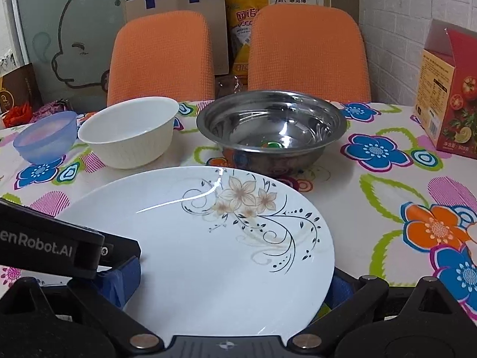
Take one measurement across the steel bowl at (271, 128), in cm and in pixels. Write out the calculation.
Physical size ≈ 12.4 cm
Edge pixels: (197, 126), (338, 139)
Apparent size = √((338 - 197)² + (139 - 126)²) = 142 px
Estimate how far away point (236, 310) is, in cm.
13.2
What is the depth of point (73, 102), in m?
1.42
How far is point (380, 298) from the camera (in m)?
0.07
